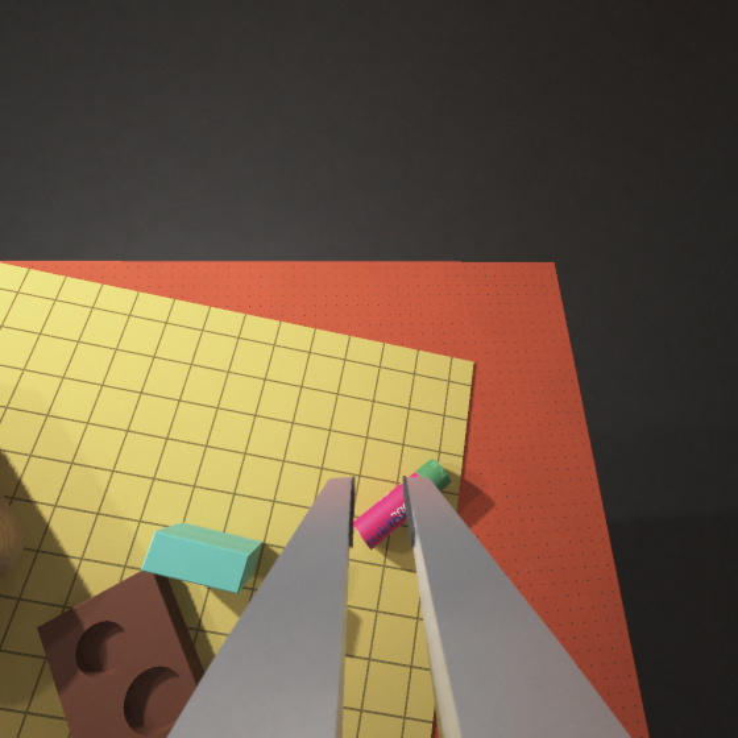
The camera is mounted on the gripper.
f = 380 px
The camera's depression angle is 74 degrees.
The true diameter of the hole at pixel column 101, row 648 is 2.8cm.
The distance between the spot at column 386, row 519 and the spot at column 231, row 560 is 9.5cm.
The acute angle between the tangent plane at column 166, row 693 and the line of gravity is 90 degrees.
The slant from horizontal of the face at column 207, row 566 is 0 degrees.
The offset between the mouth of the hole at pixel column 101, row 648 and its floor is 0.7cm.
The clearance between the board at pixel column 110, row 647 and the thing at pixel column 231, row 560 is 0.7cm.
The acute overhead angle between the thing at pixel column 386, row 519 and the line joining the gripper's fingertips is 37 degrees.
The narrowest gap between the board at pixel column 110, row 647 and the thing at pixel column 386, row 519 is 11.8cm.
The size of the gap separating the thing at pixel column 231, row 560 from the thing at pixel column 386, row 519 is 6.0cm.
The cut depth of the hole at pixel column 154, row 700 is 0.7cm.
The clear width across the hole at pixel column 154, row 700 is 3.3cm.
